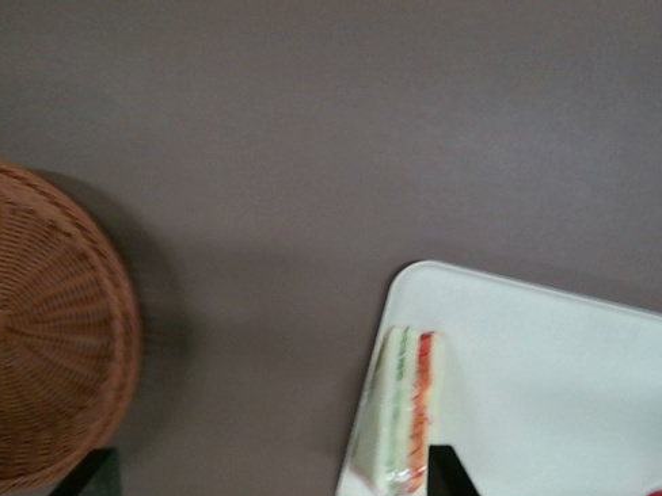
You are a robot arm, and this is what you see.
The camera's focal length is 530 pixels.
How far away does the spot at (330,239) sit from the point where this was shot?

Around 18.4 inches.

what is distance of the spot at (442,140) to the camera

Around 17.8 inches.

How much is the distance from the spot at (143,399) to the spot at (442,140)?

Around 14.2 inches.

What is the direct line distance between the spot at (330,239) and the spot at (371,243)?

Around 1.4 inches.

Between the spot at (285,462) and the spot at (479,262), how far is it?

Around 10.3 inches.

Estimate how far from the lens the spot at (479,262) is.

Around 18.3 inches.

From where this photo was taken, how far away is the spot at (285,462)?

Around 19.4 inches.

